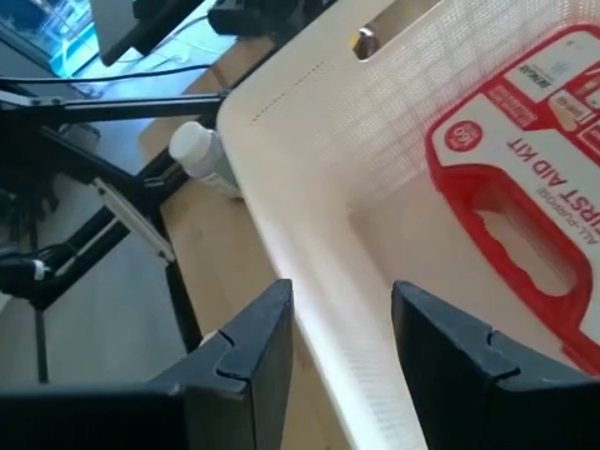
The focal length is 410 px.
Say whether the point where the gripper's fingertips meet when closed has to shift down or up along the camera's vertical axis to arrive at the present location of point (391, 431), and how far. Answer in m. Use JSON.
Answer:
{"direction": "down", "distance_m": 0.080}

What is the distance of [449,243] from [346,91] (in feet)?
0.570

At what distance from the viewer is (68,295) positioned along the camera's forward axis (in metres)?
2.122

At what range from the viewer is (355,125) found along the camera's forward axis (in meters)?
0.347

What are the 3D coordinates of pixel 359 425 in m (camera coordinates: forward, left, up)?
(0.174, -0.026, -0.087)

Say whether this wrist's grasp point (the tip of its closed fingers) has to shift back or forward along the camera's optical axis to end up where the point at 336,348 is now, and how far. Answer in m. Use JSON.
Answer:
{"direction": "forward", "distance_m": 0.093}

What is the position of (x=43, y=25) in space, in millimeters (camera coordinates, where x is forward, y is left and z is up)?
(2972, 1867, 1448)

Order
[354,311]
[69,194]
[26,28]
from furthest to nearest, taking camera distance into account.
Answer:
[26,28], [69,194], [354,311]

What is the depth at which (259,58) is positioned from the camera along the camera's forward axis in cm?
64.9

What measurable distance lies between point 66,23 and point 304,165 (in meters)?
3.531

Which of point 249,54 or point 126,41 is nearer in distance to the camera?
point 249,54

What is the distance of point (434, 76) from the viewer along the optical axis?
33.7 centimetres

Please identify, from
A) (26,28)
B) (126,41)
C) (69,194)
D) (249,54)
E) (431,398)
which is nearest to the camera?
(431,398)

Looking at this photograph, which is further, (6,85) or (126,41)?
(126,41)

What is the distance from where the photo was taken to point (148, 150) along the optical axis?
2.323 feet

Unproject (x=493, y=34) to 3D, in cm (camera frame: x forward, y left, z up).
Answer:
(32.4, -15.7, 15.5)

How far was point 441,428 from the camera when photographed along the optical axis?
0.075 metres

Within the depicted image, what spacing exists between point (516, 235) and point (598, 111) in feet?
0.339

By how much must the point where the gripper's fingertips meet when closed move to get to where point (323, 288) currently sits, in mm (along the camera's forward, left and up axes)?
(130, 0, -18)

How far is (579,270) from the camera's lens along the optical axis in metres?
0.257

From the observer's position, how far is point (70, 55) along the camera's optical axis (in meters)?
3.016

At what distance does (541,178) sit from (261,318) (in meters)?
0.279

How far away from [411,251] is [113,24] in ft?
2.510

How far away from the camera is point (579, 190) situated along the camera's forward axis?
0.271 meters

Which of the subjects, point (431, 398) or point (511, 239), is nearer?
point (431, 398)

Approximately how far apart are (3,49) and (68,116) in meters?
2.629

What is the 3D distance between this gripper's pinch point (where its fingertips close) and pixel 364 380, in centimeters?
11.3
